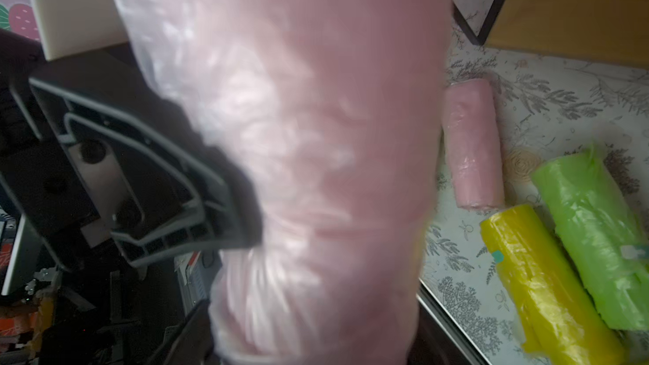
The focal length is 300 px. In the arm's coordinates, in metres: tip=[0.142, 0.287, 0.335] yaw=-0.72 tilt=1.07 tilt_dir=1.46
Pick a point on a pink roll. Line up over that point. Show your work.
Pink roll: pixel (469, 124)
Going straight down, the gripper lands at: (526, 281)
Error right in the image: about -0.023 m
Error up in the image: about 0.157 m
Image right, in the arm's axes = (cos(yaw), sin(yaw)) = (cos(-0.72), sin(-0.72)) = (0.752, -0.659)
Image up, in the arm's axes = (-sin(yaw), cos(yaw)) = (0.659, 0.752)
Move = error right * image right + error up * image up = -0.023 * (0.752, -0.659) + 0.157 * (0.659, 0.752) = (0.086, 0.133) m
Target = tip + move = (0.142, 0.287) + (0.086, 0.133) = (0.228, 0.420) m
Distance to move = sqrt(0.086^2 + 0.133^2) = 0.158 m
Lined up before moving (within 0.02 m)? 0.158 >= 0.02, so no
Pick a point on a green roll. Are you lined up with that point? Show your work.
Green roll: pixel (628, 283)
Going straight down, the gripper lands at: (526, 281)
Error right in the image: about 0.067 m
Error up in the image: about 0.001 m
Image right, in the arm's axes = (cos(yaw), sin(yaw)) = (cos(-0.72), sin(-0.72)) = (0.752, -0.659)
Image up, in the arm's axes = (-sin(yaw), cos(yaw)) = (0.659, 0.752)
Move = error right * image right + error up * image up = 0.067 * (0.752, -0.659) + 0.001 * (0.659, 0.752) = (0.051, -0.043) m
Target = tip + move = (0.142, 0.287) + (0.051, -0.043) = (0.193, 0.244) m
Distance to move = sqrt(0.051^2 + (-0.043)^2) = 0.067 m
Lined up (within 0.02 m)? 0.067 >= 0.02, so no
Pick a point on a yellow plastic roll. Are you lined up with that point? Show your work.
Yellow plastic roll: pixel (566, 330)
Going straight down, the gripper lands at: (526, 281)
Error right in the image: about 0.021 m
Error up in the image: about -0.036 m
Image right, in the arm's axes = (cos(yaw), sin(yaw)) = (cos(-0.72), sin(-0.72)) = (0.752, -0.659)
Image up, in the arm's axes = (-sin(yaw), cos(yaw)) = (0.659, 0.752)
Move = error right * image right + error up * image up = 0.021 * (0.752, -0.659) + (-0.036) * (0.659, 0.752) = (-0.008, -0.041) m
Target = tip + move = (0.142, 0.287) + (-0.008, -0.041) = (0.134, 0.246) m
Distance to move = sqrt((-0.008)^2 + (-0.041)^2) = 0.042 m
Lined up (within 0.02 m)? 0.042 >= 0.02, so no
